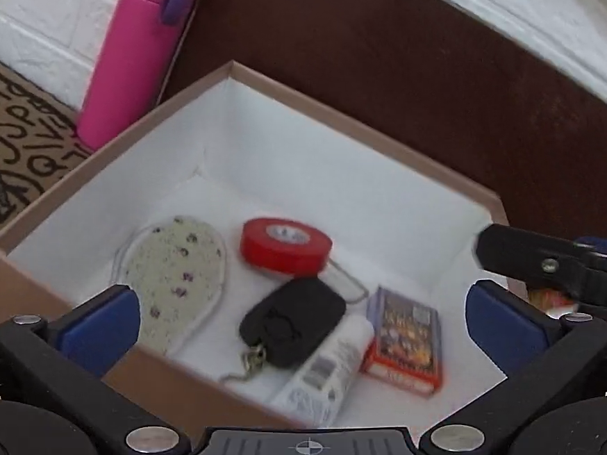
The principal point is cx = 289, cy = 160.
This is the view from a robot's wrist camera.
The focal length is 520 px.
1. Output the position of the white tube relative to the camera: x, y, z in metres, axes x forward, y left, z up.
(0.318, -0.017, -0.135)
2. Roughly where is the black key fob relative to the camera, in metres? Use x forward, y left, z up for the axes and give x, y, z.
(0.344, 0.007, -0.109)
3. From the gripper camera's point of view, where exactly is the pink flask? Please answer with x, y, z in metres using the axes x forward, y left, z up.
(0.411, 0.137, 0.095)
4. Give the 3D coordinates of the small printed card pack relative to the camera origin, in metres, with the axis convention x forward, y left, z up.
(0.373, -0.076, -0.137)
